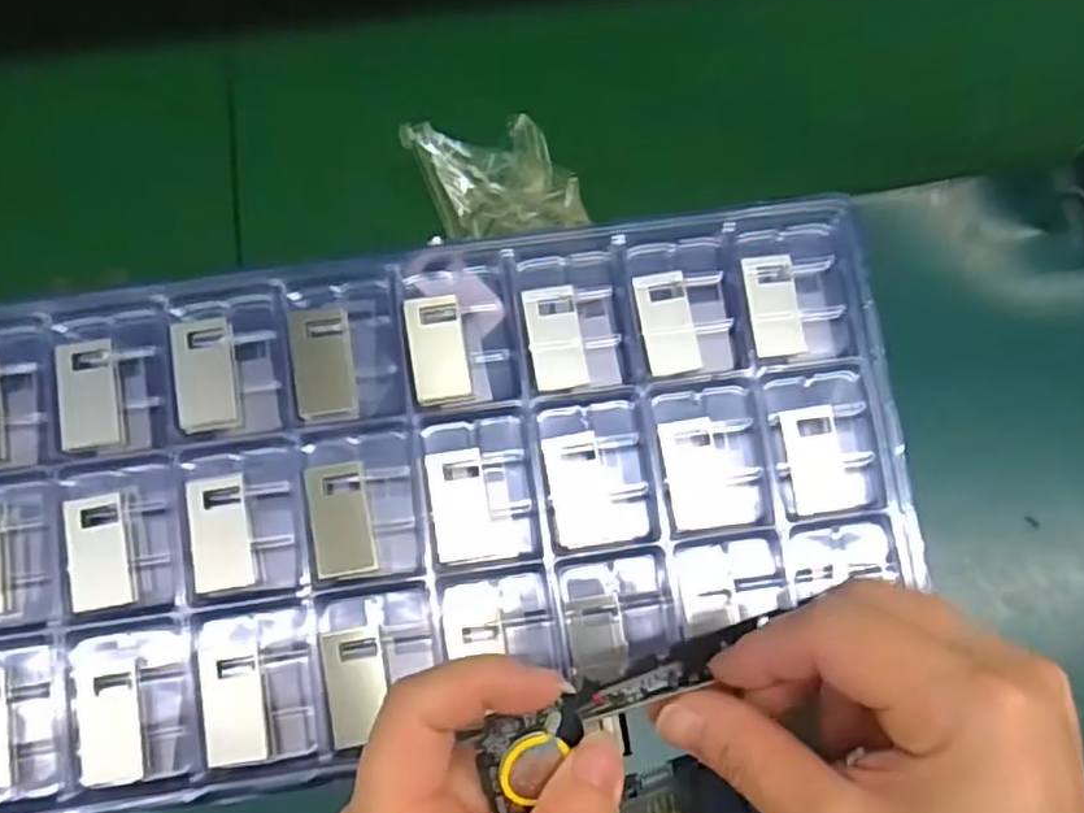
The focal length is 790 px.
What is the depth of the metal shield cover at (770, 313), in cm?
33.4
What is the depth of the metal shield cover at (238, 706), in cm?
30.1
